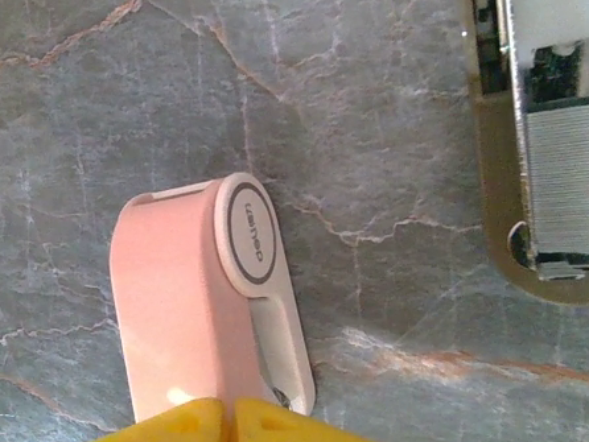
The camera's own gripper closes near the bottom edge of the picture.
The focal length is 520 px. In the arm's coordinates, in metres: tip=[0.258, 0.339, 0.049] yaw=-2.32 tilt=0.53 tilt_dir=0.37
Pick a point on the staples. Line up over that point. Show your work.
Staples: pixel (584, 180)
Spot straight below the gripper: (286, 363)
Gap right in the picture ~ 0.050 m
Gap up in the picture ~ 0.045 m
Picture right, in the arm's axes = (cos(yaw), sin(yaw)) = (cos(-2.32), sin(-2.32)) = (-0.681, -0.732)
Picture up, in the arm's axes = (-sin(yaw), cos(yaw)) = (0.732, -0.681)
Move = gap right * picture right + gap up * picture up = 0.050 * (-0.681, -0.732) + 0.045 * (0.732, -0.681) = (-0.001, -0.067) m
New position = tip + move = (0.258, 0.339) + (-0.001, -0.067) = (0.257, 0.272) m
Length of the move = sqrt((-0.001)**2 + (-0.067)**2) = 0.067 m
Lined up already (within 0.02 m)? 0.067 >= 0.02, so no
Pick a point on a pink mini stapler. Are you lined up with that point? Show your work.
Pink mini stapler: pixel (201, 298)
Spot straight below the gripper: (286, 363)
Gap right in the picture ~ -0.007 m
Gap up in the picture ~ 0.022 m
Picture right, in the arm's axes = (cos(yaw), sin(yaw)) = (cos(-2.32), sin(-2.32)) = (-0.681, -0.732)
Picture up, in the arm's axes = (-sin(yaw), cos(yaw)) = (0.732, -0.681)
Move = gap right * picture right + gap up * picture up = -0.007 * (-0.681, -0.732) + 0.022 * (0.732, -0.681) = (0.021, -0.010) m
New position = tip + move = (0.258, 0.339) + (0.021, -0.010) = (0.279, 0.329) m
Length of the move = sqrt(0.021**2 + (-0.010)**2) = 0.023 m
Lined up (within 0.02 m)? 0.023 >= 0.02, so no
